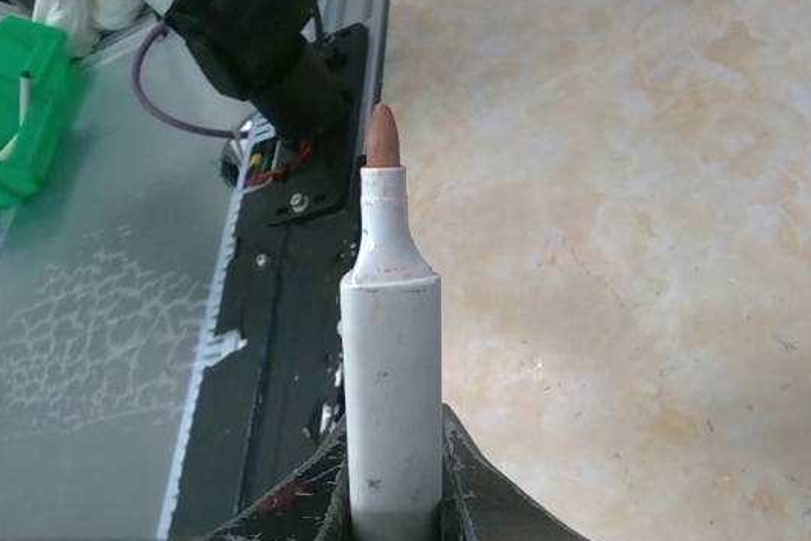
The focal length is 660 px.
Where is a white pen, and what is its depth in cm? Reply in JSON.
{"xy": [390, 341], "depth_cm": 8.8}
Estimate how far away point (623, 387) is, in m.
0.32
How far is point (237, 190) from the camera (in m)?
0.54
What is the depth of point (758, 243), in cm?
31.8
